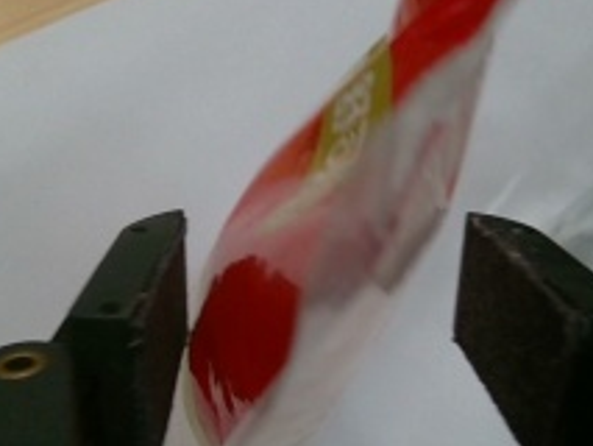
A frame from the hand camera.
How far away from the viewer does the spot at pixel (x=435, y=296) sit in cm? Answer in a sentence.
The spot at pixel (x=435, y=296) sits about 28.7 cm away.
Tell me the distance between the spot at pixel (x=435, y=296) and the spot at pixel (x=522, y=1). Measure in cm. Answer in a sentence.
My estimate is 27.4 cm.
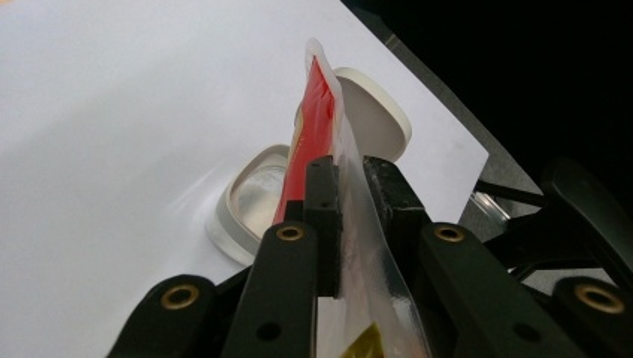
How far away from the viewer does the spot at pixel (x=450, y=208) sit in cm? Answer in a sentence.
The spot at pixel (x=450, y=208) sits about 42.7 cm away.
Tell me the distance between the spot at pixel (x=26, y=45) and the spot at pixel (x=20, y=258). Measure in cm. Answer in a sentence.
My estimate is 18.6 cm.
